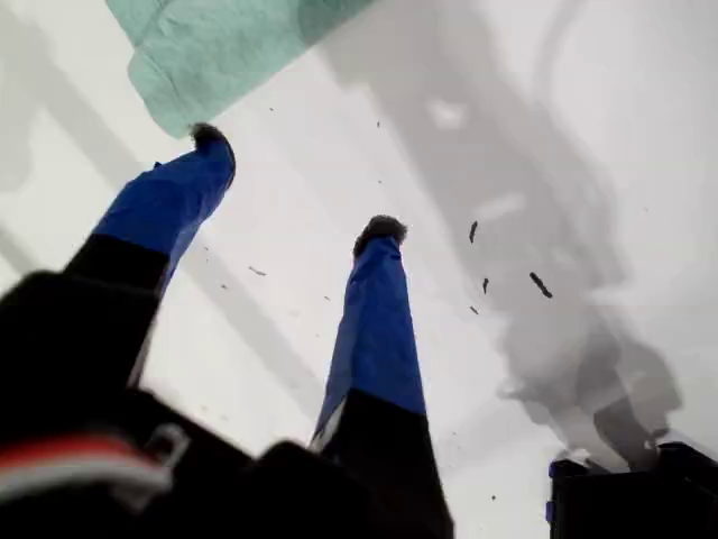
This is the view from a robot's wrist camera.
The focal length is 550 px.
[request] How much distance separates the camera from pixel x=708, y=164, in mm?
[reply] 198 mm
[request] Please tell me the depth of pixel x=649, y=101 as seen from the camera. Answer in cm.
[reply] 19.5 cm
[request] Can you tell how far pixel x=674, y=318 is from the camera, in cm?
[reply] 23.7 cm
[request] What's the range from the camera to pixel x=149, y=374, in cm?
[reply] 41.2 cm
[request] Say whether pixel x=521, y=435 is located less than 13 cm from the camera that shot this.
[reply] no
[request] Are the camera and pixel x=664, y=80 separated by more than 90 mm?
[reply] yes
